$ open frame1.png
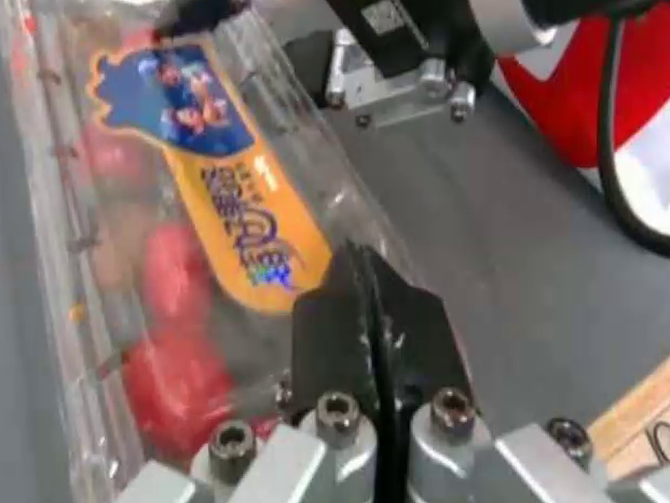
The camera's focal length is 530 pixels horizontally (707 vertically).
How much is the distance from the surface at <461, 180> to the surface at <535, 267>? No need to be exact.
2 in.

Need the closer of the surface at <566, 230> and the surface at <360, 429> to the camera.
The surface at <360, 429>.

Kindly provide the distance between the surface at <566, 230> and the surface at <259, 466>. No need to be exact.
9 in.

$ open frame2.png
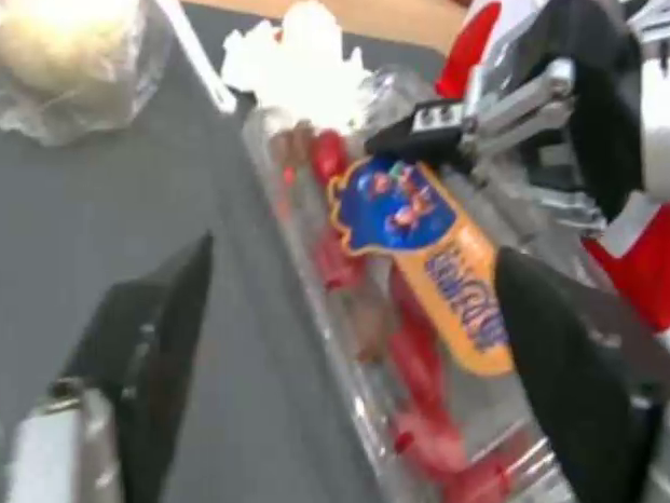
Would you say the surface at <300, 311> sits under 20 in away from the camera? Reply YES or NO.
YES.

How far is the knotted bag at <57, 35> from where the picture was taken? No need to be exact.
10 in.

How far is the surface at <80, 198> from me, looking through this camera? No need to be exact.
10 in.

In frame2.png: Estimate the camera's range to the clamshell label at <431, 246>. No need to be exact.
9 in.

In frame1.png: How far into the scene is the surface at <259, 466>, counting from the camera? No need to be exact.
3 in.

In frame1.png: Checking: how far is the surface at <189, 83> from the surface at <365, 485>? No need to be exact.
6 in.

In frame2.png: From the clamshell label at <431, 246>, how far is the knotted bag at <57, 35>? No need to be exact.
8 in.

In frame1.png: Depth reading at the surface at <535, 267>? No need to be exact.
10 in.

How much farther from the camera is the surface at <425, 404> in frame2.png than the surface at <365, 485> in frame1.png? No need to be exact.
5 in.

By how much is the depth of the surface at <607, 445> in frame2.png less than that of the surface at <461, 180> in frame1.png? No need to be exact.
7 in.

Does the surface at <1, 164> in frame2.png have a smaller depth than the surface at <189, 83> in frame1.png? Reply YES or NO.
NO.

